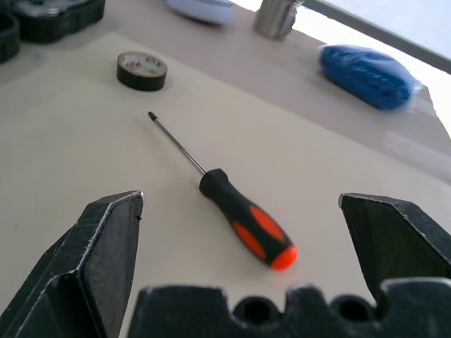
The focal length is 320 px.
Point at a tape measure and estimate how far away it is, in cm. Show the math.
Pixel: (141, 72)
Edge pixels: (117, 67), (165, 75)
Size in pixels = sqrt((165 - 117)^2 + (75 - 67)^2) = 49 px
Actual size ≈ 5.1 cm
Distance from the camera = focal length * actual size / size in pixels = 320 * 5.1 / 49 = 33.3 cm
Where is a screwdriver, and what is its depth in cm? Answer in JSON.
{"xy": [262, 235], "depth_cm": 21.7}
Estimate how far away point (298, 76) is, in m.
0.525
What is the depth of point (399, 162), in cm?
41.4
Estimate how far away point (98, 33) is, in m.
0.406
